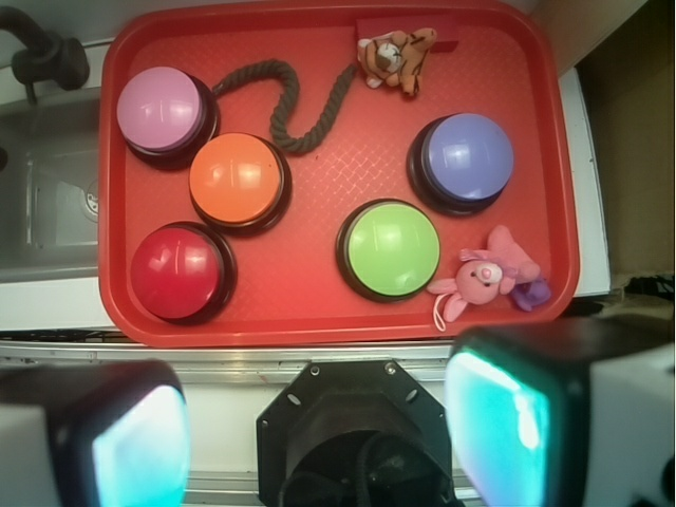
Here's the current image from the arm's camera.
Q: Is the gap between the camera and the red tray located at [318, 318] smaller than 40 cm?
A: Yes
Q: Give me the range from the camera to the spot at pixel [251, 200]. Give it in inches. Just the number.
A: 10.8
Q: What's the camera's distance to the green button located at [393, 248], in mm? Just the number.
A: 269
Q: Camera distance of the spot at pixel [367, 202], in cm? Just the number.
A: 29.4
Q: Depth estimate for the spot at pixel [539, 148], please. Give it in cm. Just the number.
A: 31.2
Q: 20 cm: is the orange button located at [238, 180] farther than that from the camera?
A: Yes
